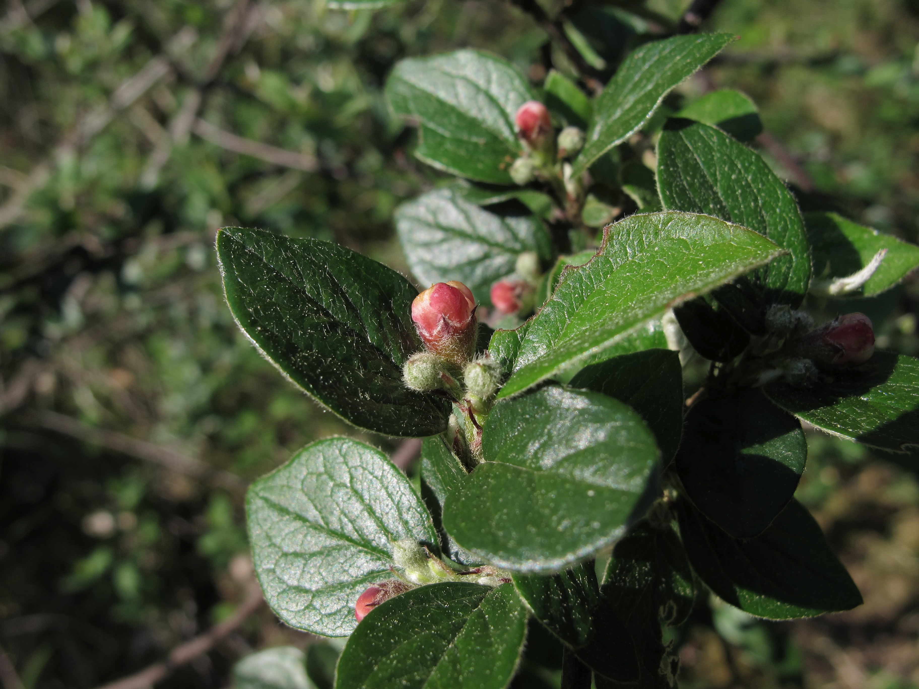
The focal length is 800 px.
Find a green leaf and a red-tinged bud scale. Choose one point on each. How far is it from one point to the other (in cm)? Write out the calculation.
Green leaf: pixel (633, 287), depth ≈ 6.4 cm
Red-tinged bud scale: pixel (447, 320), depth ≈ 7.3 cm
Difference in the image plane ≈ 1.5 cm
Depth difference = 7.3 - 6.4 = 0.9 cm
Distance = √(difference in the image plane² + depth difference²) = √(1.5² + 0.9²) = 1.7 cm
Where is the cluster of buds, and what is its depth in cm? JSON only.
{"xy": [420, 574], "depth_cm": 7.8}
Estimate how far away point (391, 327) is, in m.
0.075
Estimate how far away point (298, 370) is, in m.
0.064
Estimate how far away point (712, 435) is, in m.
0.077
